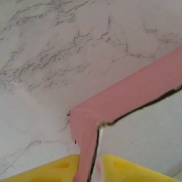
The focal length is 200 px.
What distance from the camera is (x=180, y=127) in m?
0.241

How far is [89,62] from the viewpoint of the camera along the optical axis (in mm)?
229

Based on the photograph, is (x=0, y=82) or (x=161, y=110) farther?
(x=161, y=110)

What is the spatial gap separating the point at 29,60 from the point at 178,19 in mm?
185

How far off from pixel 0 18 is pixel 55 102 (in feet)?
0.347

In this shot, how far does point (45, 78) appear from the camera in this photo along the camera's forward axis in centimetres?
22.0

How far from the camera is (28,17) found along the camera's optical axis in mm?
221

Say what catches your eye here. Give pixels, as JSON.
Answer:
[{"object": "pink wall", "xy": [168, 72]}]

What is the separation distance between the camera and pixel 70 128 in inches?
8.59

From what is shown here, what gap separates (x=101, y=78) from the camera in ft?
0.754

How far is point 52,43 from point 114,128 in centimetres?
11.7

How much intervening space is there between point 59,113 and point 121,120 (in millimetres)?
70

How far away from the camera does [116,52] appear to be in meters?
0.235

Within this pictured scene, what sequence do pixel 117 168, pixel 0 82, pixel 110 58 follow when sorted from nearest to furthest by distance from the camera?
pixel 117 168 < pixel 0 82 < pixel 110 58

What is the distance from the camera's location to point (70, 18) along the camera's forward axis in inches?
9.01

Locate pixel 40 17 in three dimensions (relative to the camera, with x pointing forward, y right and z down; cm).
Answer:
(22.4, -5.5, -8.0)

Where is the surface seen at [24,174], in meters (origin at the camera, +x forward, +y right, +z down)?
(0.070, -0.024, 0.030)

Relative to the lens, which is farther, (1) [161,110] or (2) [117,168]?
(1) [161,110]
